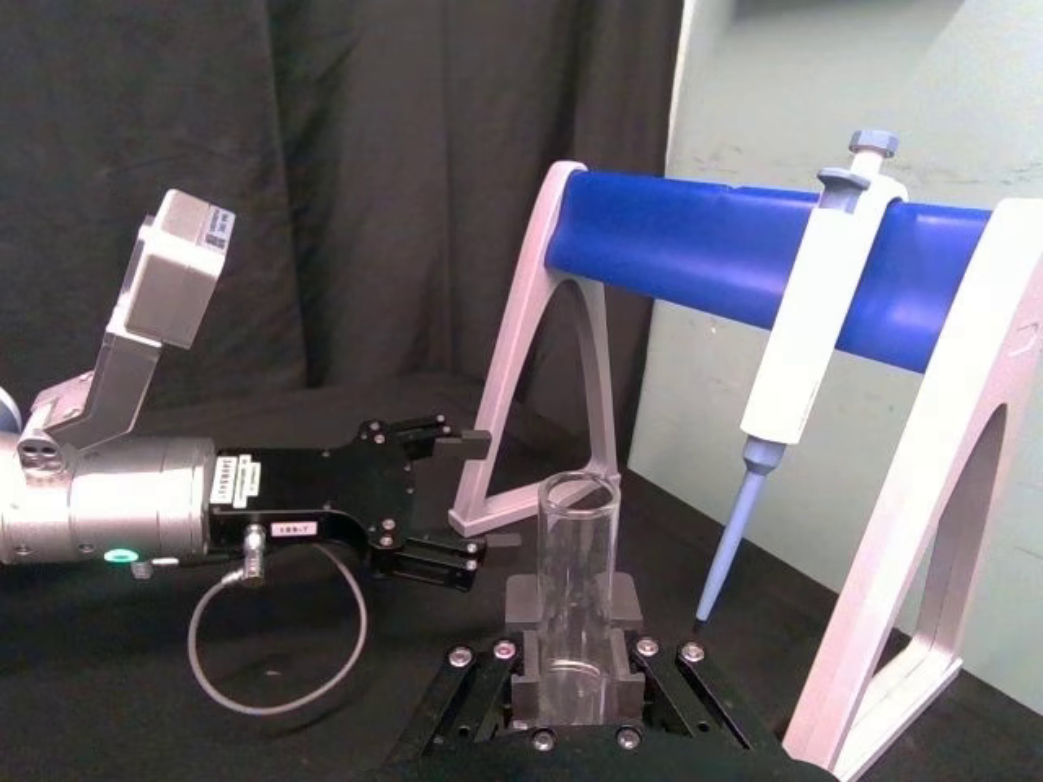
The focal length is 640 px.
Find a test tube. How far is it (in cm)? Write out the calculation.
Position in the image: (577, 500)
Endpoints: (539, 597), (609, 599)
Apparent size = sqrt((609 - 539)^2 + (599 - 597)^2) = 70 px
Physical size: about 1.5 cm
Depth = focal length * physical size / apparent size = 640 * 1.5 / 70 = 13.7 cm
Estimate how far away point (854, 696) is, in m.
0.28
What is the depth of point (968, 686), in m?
0.38
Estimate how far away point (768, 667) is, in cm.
39.0
